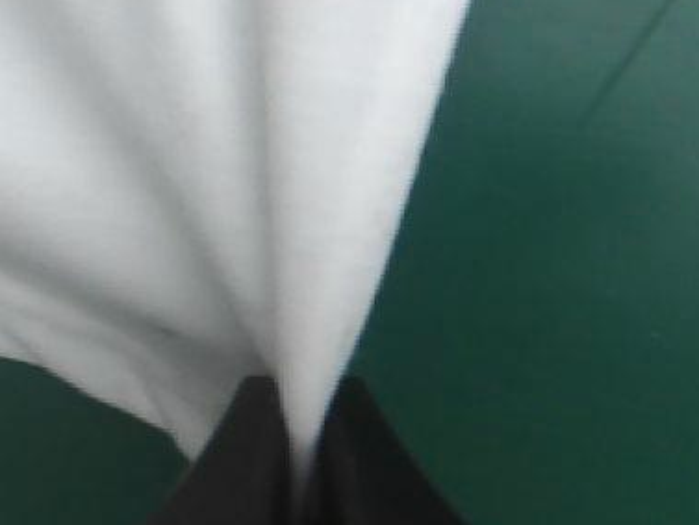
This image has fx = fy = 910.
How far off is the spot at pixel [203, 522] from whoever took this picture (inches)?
3.3 in
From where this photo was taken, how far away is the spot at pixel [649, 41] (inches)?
5.7 in
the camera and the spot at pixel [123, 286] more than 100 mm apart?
yes
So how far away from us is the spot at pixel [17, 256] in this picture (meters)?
0.159 m
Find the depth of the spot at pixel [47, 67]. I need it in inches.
5.8 in
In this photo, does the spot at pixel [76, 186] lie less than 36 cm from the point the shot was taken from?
yes
